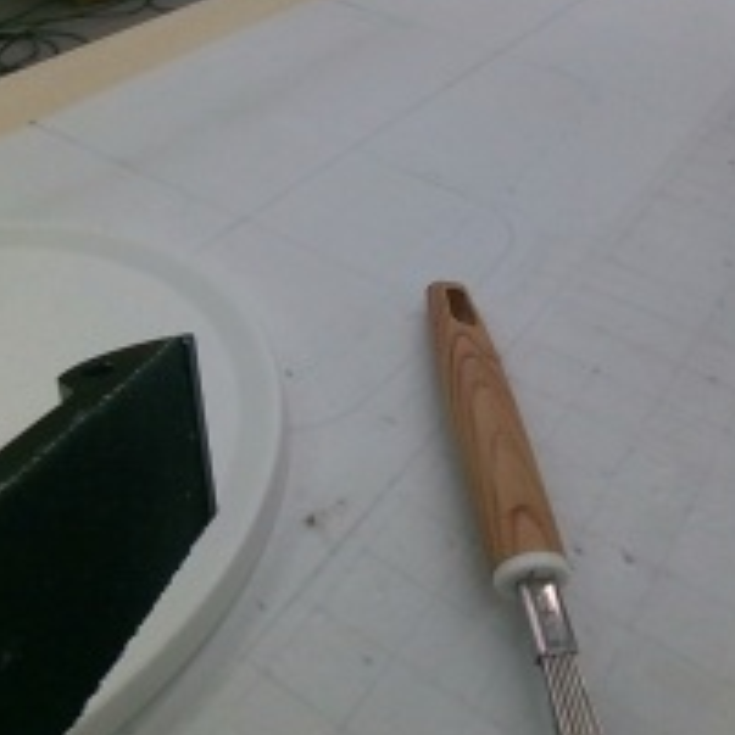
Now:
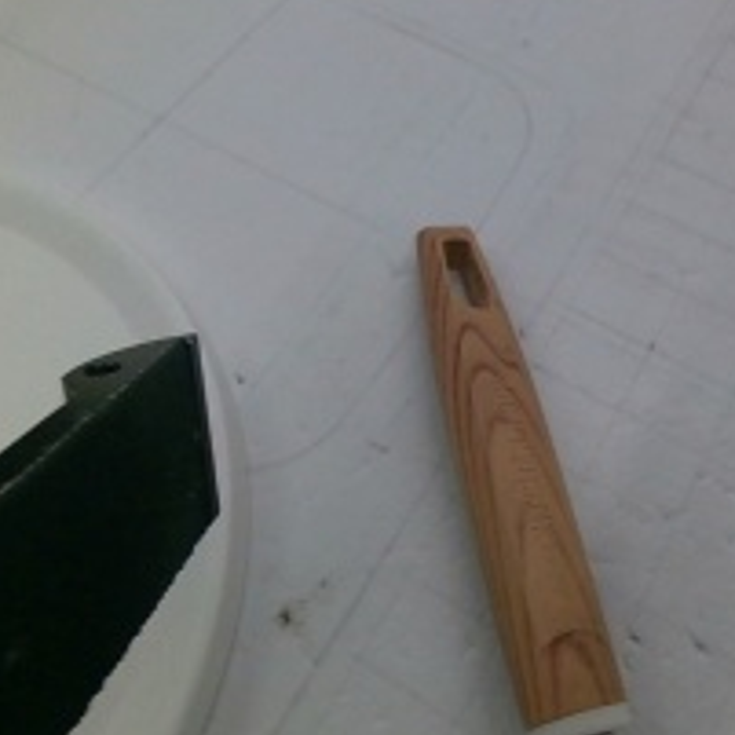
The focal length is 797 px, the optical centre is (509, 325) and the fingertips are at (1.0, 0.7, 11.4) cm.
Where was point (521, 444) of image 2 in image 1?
[496, 399]
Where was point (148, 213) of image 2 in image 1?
[232, 273]
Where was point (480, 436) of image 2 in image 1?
[467, 394]
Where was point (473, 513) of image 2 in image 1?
[459, 450]
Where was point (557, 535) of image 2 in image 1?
[519, 451]
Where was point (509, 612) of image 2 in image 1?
[482, 495]
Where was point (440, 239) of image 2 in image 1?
[444, 288]
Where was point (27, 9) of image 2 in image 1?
[155, 152]
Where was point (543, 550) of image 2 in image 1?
[508, 456]
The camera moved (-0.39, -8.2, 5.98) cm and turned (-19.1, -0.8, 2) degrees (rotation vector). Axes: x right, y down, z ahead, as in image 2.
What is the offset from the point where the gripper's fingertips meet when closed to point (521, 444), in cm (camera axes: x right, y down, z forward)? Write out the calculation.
Same point in image 1: (496, 399)
Lens distortion: small
Without the rotation = (496, 399) rotated by (19.1, 0.8, -2) degrees = (505, 130)
Disparity in y = 130 - 444 = -314 px
Pixels from centre = 130 - 325 = -195 px
Depth = (focal length · move down - pixels from centre · move ahead) / disparity = (797 · (-8.2) - (-195) · 5.98) / (-314) = (-6535.4 - (-1166.1)) / (-314) = -5369.3 / (-314) = 17.1 cm
Right of the camera = (x - centre x) · depth / focal length = (521 - 509) · 17.1 / 797 = 0.3 cm
Down from the camera = (y - centre y) · depth / focal length = (444 - 325) · 17.1 / 797 = 2.6 cm
From the fingertips = (right, down, depth) - fingertips = (0.3, 2.6, 17.1) - (1.0, 0.7, 11.4) = (-0.7, 1.9, 5.7) cm
Between the fingers? no
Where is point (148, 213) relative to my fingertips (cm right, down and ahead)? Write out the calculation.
Same point in image 1: (232, 273)
Lens distortion: small
Without the rotation = (232, 273) rotated by (19.1, 0.8, -2) degrees = (216, 1)
Disparity in y = 1 - 213 = -212 px
Pixels from centre = 1 - 325 = -324 px
Depth = (focal length · move down - pixels from centre · move ahead) / disparity = (797 · (-8.2) - (-324) · 5.98) / (-212) = (-6535.4 - (-1937.52)) / (-212) = -4597.88 / (-212) = 21.7 cm
Right of the camera = (x - centre x) · depth / focal length = (148 - 509) · 21.7 / 797 = -9.8 cm
Down from the camera = (y - centre y) · depth / focal length = (213 - 325) · 21.7 / 797 = -3.0 cm
From the fingertips = (right, down, depth) - fingertips = (-9.8, -3.0, 21.7) - (1.0, 0.7, 11.4) = (-10.8, -3.7, 10.3) cm
Between the fingers? no
